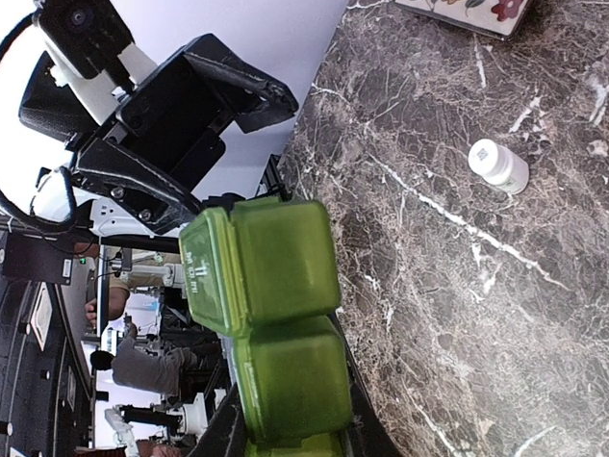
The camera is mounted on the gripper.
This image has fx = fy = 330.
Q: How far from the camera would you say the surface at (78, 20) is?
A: approximately 10.8 cm
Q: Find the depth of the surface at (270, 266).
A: approximately 6.8 cm
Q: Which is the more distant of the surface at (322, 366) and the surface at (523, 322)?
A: the surface at (523, 322)
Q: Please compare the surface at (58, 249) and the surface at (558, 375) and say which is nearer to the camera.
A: the surface at (558, 375)
